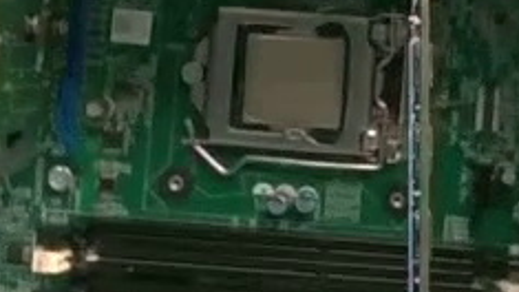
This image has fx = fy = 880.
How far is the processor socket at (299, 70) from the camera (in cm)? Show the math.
Real span ≈ 4.9 cm
Opposite edges: (295, 159), (302, 13)
Span in the image = √((302 − 295)² + (159 − 13)²) = 146 px
Depth = focal length × real span / span in the image = 880 × 4.9 / 146 = 29.5 cm
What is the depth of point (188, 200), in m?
0.297
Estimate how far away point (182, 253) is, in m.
0.291
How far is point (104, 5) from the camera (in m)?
0.299
